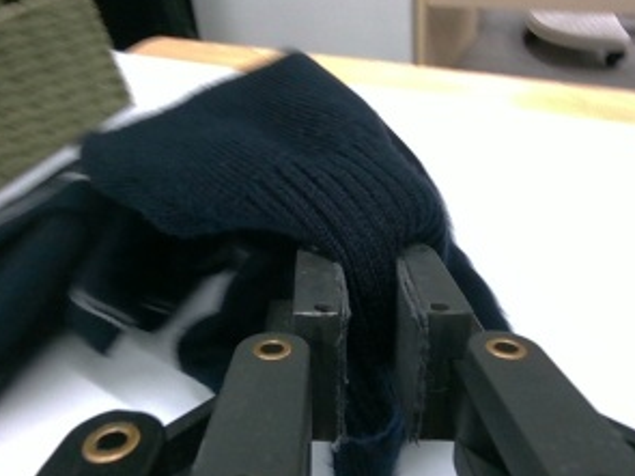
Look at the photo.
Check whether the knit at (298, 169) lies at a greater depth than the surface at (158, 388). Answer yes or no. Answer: No
